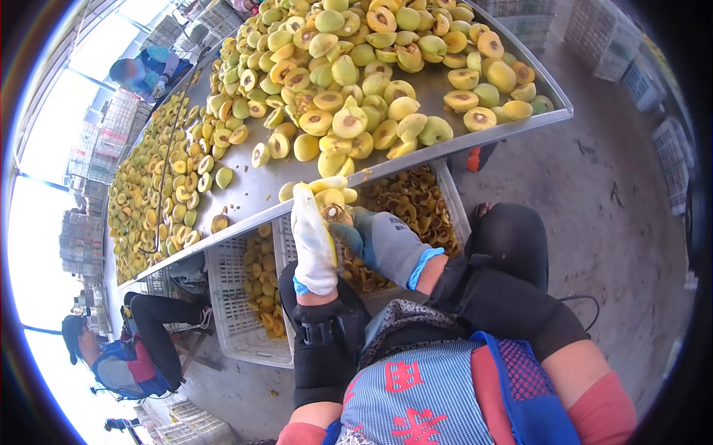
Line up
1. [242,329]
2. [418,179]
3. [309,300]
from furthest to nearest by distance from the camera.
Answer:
[242,329]
[418,179]
[309,300]

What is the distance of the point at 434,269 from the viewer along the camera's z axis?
0.266 metres

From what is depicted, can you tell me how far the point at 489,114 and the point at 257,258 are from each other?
87.5 cm

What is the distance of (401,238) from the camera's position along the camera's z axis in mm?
294

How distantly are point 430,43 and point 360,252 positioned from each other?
428mm

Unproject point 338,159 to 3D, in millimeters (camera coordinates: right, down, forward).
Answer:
(-31, -108, 404)

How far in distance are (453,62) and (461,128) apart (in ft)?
0.498

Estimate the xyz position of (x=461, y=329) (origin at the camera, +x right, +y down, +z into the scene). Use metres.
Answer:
(0.173, 0.181, 0.315)

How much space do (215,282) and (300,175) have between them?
55.6 centimetres

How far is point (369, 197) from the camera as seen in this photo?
68.9 centimetres

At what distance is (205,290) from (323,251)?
0.831 m

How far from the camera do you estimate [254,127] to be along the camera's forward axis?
0.574 m

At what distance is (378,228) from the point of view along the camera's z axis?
0.962 feet

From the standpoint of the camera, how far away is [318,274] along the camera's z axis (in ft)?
0.938

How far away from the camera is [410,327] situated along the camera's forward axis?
0.352 meters

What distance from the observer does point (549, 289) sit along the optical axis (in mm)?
558

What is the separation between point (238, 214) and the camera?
51.5 centimetres

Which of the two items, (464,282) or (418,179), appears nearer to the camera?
(464,282)

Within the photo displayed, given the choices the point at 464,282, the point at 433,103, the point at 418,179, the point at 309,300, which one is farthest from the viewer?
the point at 418,179

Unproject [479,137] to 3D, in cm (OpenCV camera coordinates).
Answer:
(19.3, -12.7, 30.5)

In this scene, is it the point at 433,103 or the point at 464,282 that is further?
the point at 433,103

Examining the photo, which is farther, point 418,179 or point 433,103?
point 418,179

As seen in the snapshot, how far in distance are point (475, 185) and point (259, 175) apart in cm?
68.4
